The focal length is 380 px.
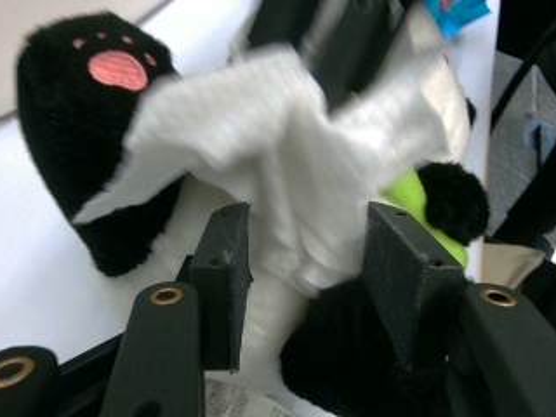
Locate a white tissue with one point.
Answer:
(289, 165)

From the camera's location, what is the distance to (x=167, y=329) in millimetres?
57

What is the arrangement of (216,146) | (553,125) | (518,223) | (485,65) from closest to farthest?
(216,146)
(485,65)
(518,223)
(553,125)

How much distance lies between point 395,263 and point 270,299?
0.05m

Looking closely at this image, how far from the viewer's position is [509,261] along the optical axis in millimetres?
386

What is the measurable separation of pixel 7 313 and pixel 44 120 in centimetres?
12.7

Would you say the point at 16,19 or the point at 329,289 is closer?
the point at 329,289

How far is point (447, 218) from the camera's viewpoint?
133mm

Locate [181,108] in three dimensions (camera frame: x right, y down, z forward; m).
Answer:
(-0.025, -0.026, 0.097)

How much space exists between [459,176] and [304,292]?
0.07 metres

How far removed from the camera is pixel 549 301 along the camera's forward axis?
0.34 meters

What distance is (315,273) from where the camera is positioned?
0.12 meters

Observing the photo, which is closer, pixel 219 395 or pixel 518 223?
pixel 219 395

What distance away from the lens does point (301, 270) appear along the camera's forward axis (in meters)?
0.12

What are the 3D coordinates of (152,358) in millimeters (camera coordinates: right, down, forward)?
(-17, 21, 52)

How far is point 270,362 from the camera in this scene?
0.13 m

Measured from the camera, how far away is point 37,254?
202 millimetres
